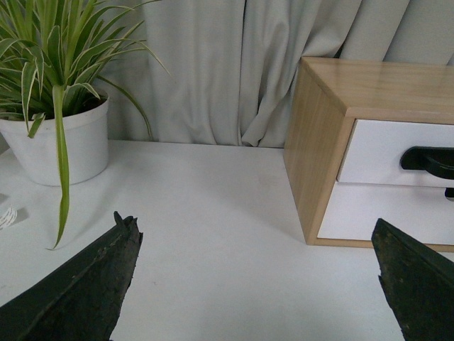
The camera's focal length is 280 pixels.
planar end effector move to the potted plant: Left by 23.0 centimeters; up by 3.2 centimeters
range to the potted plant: 36.8 centimeters
